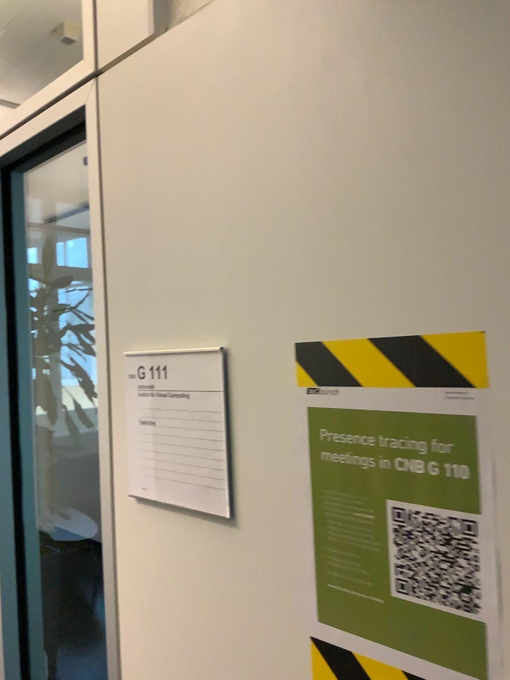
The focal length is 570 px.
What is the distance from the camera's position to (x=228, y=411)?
71cm

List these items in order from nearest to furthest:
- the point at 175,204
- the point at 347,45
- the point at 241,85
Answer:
the point at 347,45
the point at 241,85
the point at 175,204

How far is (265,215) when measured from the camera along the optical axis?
0.66 meters

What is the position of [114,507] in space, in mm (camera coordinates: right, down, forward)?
(-219, 274, 891)

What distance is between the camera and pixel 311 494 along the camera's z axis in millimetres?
622

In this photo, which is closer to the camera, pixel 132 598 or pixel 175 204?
pixel 175 204

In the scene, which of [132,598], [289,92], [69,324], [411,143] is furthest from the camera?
[69,324]

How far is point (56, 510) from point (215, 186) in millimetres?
2463

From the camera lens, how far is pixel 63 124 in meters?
1.03

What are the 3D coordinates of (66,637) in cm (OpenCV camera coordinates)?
(-114, 186, 347)

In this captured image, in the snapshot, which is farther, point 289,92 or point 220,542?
point 220,542

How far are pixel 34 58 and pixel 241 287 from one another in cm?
233

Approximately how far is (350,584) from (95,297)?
586 mm

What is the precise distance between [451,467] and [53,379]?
2.63 m

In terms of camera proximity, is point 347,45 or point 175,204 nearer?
point 347,45

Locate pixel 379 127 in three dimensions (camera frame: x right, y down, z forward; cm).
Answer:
(12, -20, 56)

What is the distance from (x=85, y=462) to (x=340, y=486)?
243 cm

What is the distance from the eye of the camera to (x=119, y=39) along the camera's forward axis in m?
0.86

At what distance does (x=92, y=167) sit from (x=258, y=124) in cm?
38

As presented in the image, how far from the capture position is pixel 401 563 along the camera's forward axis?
0.54 m

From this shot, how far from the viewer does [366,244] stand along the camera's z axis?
572 millimetres

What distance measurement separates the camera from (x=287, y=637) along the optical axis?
65 cm

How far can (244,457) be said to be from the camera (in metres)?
0.69
